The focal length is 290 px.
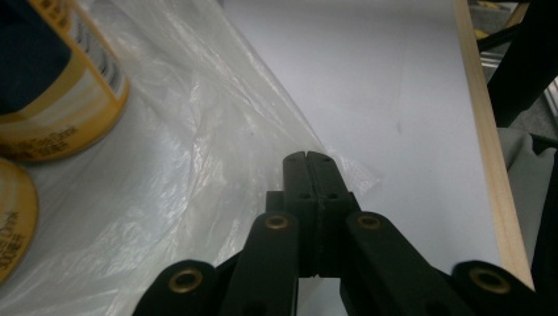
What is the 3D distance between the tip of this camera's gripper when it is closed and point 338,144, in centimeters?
2.8

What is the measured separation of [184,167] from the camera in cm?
9.7

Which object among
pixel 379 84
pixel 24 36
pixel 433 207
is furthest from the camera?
pixel 379 84

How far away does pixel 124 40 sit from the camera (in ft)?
0.496

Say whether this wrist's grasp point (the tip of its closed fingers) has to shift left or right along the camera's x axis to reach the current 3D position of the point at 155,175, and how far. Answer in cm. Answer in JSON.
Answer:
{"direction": "left", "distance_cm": 6.0}

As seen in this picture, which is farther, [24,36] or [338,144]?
[338,144]

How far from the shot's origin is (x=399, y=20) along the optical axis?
0.570 ft

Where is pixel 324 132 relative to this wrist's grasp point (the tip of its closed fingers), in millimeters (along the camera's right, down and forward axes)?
(11, -19, 19)

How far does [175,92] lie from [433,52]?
0.141 meters

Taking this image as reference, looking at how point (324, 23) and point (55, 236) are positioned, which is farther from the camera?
point (324, 23)

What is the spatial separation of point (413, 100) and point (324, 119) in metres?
0.048

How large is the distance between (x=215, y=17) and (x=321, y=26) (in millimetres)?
62

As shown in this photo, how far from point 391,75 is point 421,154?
48 millimetres

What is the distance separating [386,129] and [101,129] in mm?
125

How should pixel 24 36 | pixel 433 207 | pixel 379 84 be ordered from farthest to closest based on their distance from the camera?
pixel 379 84 > pixel 433 207 > pixel 24 36

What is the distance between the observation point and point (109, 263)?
0.327 ft

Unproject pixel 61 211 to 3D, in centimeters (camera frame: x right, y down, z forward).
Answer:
(-8.2, 2.0, 10.6)

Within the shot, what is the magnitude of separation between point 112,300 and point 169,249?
0.100 ft

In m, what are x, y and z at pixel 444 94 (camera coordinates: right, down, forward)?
(0.085, -0.033, 0.146)

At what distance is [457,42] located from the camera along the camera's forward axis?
0.166 metres

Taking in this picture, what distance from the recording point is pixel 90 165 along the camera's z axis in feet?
0.379

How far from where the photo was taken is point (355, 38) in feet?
0.537

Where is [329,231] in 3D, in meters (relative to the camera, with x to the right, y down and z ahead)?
(0.013, 0.019, 0.075)

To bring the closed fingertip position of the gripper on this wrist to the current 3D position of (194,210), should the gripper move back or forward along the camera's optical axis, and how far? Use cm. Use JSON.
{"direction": "back", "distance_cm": 2.5}

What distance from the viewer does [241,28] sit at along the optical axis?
162mm

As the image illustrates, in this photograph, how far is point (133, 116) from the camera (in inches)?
5.07
